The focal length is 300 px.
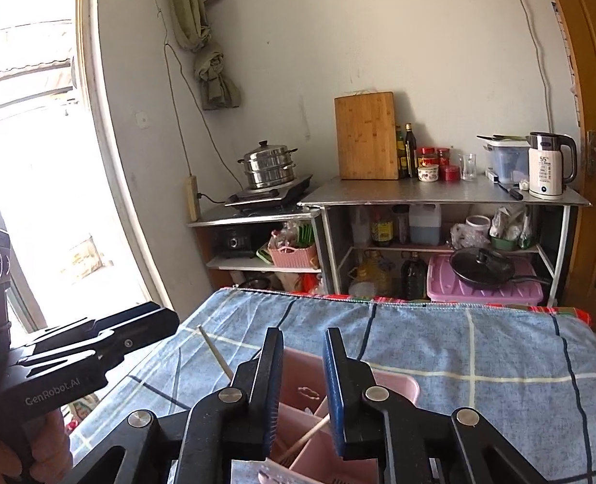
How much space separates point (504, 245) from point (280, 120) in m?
1.325

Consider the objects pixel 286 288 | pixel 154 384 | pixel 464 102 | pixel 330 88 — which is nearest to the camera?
pixel 154 384

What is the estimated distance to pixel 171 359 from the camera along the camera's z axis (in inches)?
18.34

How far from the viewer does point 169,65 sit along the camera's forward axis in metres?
1.264

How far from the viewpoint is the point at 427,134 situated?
1278 mm

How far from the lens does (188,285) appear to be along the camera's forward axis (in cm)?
149.8

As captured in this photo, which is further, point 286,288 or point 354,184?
point 286,288

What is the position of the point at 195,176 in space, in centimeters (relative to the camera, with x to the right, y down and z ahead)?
(-54.6, -35.5, 149.9)

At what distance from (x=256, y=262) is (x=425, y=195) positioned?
858mm

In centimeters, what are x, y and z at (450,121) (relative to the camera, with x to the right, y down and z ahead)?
(71.9, -58.7, 120.2)

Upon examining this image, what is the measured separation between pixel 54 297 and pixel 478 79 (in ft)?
14.104

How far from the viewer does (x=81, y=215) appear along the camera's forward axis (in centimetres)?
300.1

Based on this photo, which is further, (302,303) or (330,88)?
(330,88)

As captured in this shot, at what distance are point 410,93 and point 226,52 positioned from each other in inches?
42.55

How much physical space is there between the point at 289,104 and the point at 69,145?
9.149 feet

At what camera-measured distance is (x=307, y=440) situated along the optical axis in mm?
201

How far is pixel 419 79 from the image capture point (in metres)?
1.183

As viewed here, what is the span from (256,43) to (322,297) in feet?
5.035

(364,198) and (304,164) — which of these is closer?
(364,198)

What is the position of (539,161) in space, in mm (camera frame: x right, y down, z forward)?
(838, -302, 754)

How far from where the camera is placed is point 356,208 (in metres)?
1.435

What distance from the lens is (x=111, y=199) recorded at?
1179mm

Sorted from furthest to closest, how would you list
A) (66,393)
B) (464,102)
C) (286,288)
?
1. (286,288)
2. (464,102)
3. (66,393)
